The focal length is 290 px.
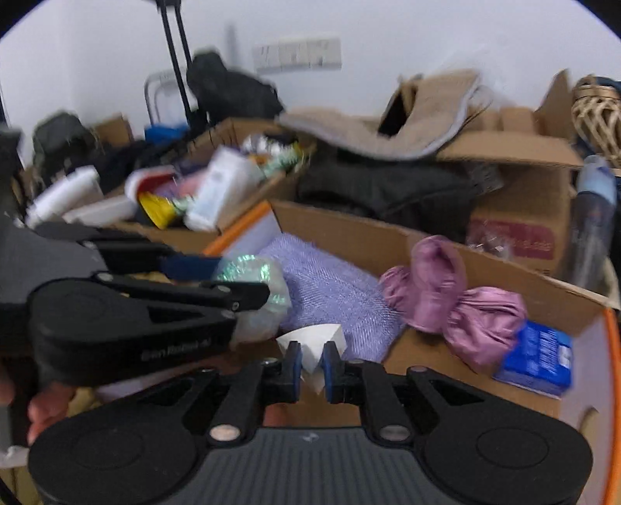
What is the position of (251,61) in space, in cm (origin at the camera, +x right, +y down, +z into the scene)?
(-17.1, -62.4, 63.4)

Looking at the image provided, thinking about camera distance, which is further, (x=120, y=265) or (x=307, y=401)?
(x=307, y=401)

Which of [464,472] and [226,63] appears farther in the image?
[226,63]

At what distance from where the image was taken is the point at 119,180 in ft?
1.895

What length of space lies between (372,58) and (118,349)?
750mm

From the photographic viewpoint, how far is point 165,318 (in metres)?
0.103

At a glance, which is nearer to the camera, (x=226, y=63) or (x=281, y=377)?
(x=281, y=377)

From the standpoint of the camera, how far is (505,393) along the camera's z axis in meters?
0.177

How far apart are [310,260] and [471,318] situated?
13.4cm

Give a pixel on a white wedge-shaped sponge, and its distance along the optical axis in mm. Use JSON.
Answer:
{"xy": [314, 346], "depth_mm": 141}

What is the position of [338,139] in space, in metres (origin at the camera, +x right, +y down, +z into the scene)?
(0.031, -0.166, 0.311)

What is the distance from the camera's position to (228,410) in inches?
2.51

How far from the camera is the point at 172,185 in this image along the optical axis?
1.042 ft

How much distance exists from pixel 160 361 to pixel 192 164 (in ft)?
1.159

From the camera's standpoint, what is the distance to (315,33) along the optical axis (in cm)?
52.8

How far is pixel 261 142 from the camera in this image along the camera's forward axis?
436 millimetres

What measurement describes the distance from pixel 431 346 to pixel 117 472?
0.225m

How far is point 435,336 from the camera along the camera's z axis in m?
0.221
